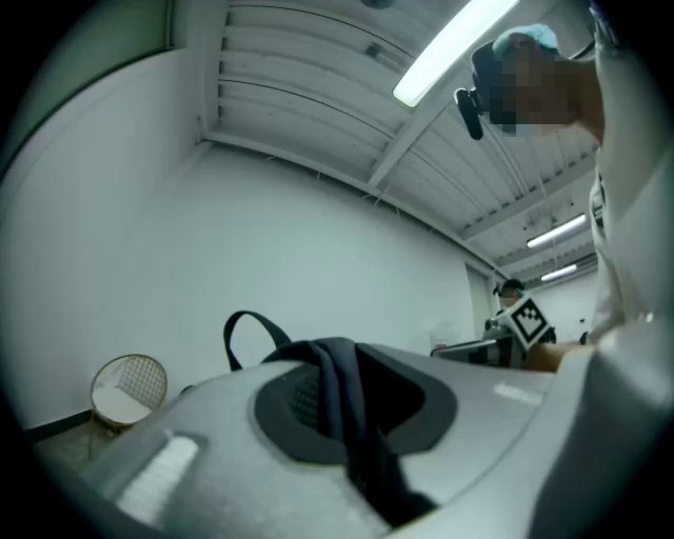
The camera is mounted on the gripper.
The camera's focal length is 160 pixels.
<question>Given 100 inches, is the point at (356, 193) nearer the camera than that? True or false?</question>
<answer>True.</answer>
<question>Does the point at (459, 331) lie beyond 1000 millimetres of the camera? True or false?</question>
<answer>True.</answer>
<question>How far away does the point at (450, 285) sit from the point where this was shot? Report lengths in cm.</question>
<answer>About 239.3 centimetres.</answer>
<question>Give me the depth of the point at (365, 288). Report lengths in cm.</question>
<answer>About 166.6 centimetres.</answer>
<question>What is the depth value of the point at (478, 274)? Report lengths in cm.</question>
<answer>About 343.2 centimetres.</answer>
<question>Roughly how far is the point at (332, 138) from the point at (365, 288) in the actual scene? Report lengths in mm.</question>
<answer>About 1801 millimetres.</answer>
